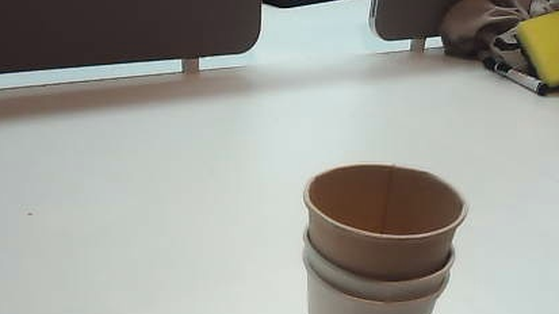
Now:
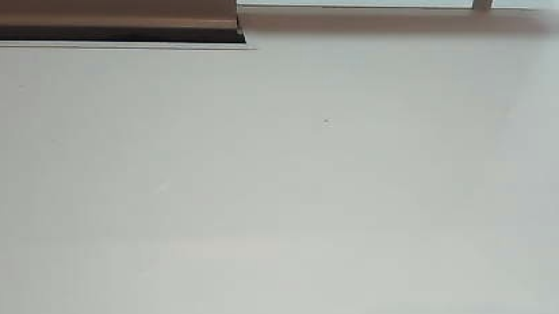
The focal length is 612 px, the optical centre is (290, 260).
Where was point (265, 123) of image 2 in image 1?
out of view
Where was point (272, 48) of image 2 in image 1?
out of view
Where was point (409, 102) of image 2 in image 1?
[118, 180]
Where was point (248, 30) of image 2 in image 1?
out of view
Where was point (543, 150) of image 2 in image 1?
[241, 210]
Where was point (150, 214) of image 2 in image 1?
out of view
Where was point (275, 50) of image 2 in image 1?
out of view
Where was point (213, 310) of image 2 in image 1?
out of view
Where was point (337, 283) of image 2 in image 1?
out of view
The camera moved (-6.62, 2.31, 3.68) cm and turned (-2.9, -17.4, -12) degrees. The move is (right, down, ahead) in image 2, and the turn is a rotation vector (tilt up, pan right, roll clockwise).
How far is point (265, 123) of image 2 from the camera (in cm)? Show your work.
In image 1: out of view, so can't triangulate
Estimated depth: about 48.6 cm
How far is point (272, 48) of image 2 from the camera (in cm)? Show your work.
In image 1: out of view, so can't triangulate
Estimated depth: about 63.0 cm
